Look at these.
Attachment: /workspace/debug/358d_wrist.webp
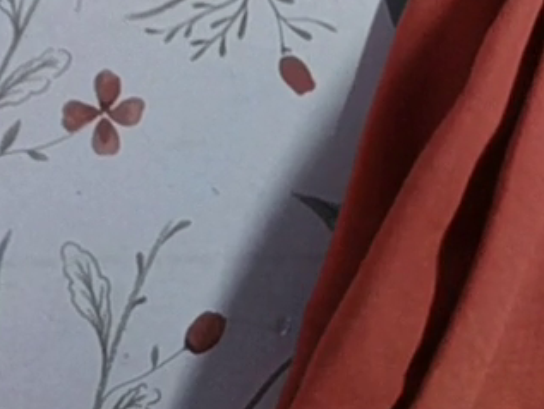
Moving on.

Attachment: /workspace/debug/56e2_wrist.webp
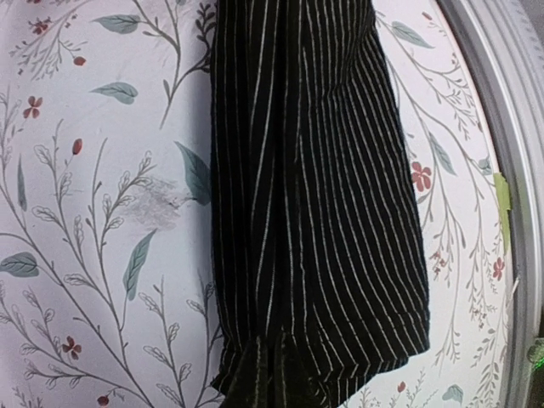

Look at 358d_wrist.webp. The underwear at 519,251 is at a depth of 87 millimetres.
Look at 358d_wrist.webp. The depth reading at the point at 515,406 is 88 millimetres.
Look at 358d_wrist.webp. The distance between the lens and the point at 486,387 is 87 millimetres.
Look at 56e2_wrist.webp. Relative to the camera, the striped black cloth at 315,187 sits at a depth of 120 millimetres.
